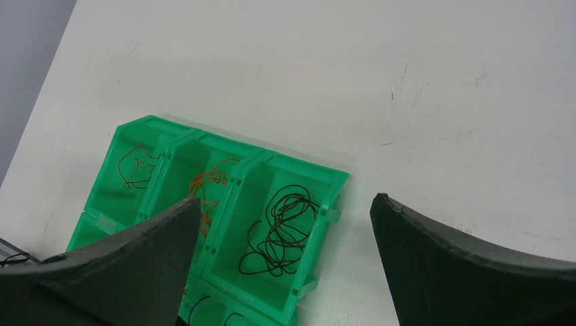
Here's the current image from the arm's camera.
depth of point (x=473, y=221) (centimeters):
33.4
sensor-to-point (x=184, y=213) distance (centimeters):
12.5
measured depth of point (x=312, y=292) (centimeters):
37.9
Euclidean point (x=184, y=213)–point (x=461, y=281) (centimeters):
10.2
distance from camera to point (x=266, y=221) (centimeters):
41.8
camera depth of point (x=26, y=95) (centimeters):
71.3
